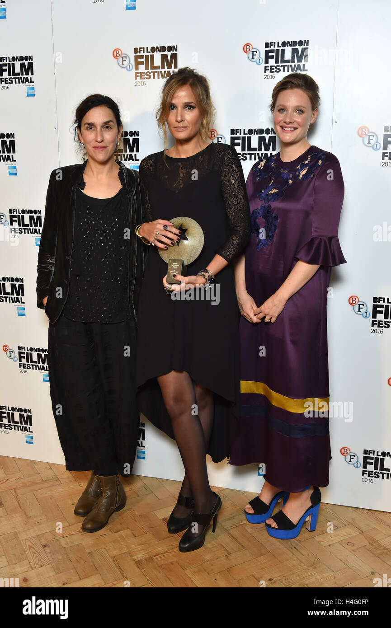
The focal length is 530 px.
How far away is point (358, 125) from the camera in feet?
8.23

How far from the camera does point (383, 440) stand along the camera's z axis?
9.07 feet

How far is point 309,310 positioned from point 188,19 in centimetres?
156

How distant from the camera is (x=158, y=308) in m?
2.31

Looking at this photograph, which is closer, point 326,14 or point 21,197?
point 326,14

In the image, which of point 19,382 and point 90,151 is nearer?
point 90,151

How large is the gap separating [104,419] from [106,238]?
0.91 m

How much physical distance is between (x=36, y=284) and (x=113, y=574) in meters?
1.60

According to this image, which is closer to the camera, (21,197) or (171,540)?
(171,540)

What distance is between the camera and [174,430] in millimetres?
2395

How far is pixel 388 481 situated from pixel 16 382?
2252 mm

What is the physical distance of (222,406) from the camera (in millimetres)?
2615

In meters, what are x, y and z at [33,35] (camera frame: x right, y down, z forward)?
(-0.88, -1.52, 2.89)

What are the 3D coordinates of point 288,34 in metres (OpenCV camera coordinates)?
(0.44, -1.32, 2.50)

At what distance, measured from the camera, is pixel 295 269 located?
90.0 inches

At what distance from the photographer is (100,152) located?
238cm

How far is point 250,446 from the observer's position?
8.81ft

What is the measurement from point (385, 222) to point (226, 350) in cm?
101

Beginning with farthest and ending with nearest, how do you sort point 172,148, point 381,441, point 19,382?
1. point 19,382
2. point 381,441
3. point 172,148

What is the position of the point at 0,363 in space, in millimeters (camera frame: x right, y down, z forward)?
(-1230, 315, 3355)

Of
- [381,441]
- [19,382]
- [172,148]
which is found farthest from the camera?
[19,382]

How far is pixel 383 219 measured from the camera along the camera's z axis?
2.57 metres

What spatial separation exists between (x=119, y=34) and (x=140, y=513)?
8.18 feet
